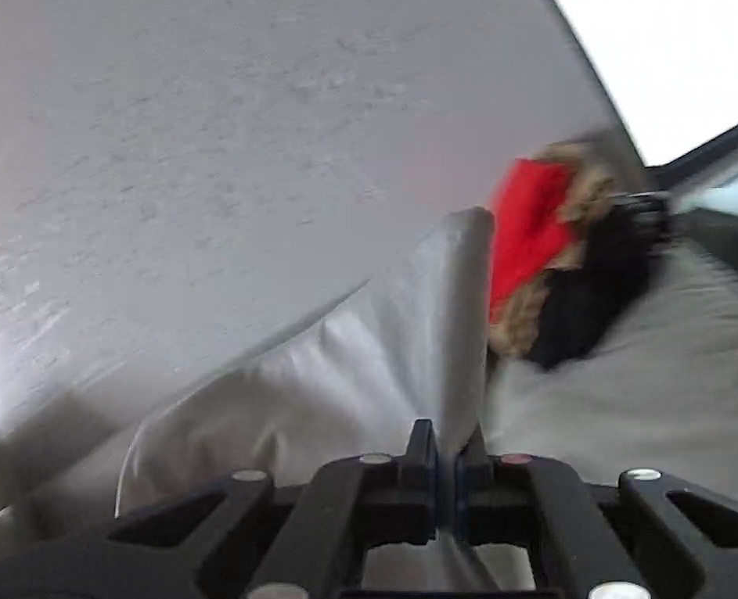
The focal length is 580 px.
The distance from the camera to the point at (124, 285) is 1.020 metres.
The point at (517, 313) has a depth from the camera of 0.666 metres.
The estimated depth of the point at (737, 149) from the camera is 0.892 metres.
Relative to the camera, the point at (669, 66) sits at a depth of 0.885 metres.
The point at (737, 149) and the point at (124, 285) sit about 1.152 metres from each other.
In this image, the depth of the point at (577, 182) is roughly 0.632 metres.
